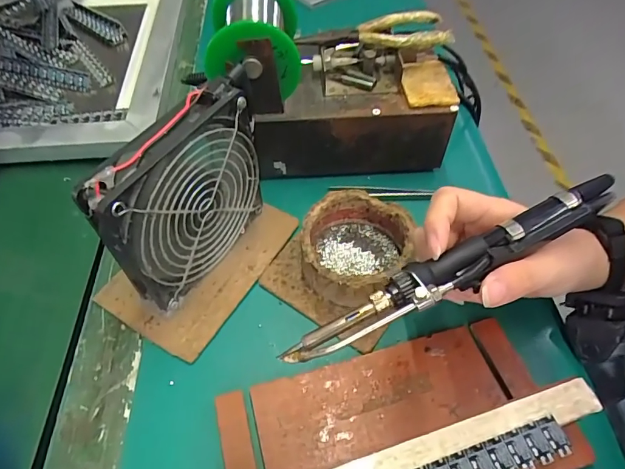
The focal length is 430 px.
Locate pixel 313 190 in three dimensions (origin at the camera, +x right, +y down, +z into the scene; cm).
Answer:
(0.1, -4.2, 40.6)

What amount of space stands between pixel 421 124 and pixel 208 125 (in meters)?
0.185

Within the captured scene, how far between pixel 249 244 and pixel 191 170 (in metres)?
0.103

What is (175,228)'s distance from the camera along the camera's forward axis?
27.2 cm

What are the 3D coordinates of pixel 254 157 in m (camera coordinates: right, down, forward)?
(-0.043, -0.057, 0.317)

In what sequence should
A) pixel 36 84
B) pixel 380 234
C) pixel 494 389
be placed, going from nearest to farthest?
pixel 494 389, pixel 380 234, pixel 36 84

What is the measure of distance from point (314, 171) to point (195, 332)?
0.177 metres

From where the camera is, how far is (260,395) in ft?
0.899

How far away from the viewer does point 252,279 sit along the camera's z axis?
33.0cm

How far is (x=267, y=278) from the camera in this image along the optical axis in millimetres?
330

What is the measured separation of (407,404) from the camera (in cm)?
27.0

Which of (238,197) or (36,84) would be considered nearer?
(238,197)

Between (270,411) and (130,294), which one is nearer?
(270,411)

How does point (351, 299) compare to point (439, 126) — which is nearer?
point (351, 299)

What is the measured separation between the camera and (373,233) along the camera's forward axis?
35.4 centimetres

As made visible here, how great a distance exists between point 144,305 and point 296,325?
11.4 centimetres

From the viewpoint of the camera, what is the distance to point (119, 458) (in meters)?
0.259

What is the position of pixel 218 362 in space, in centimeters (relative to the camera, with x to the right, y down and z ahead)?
(-6.4, 8.7, 28.9)

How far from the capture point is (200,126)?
0.256m

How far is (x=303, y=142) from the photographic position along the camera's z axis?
363 millimetres

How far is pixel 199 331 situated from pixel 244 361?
0.040m

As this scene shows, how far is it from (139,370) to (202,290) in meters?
0.069

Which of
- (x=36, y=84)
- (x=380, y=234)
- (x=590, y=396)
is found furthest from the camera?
(x=36, y=84)
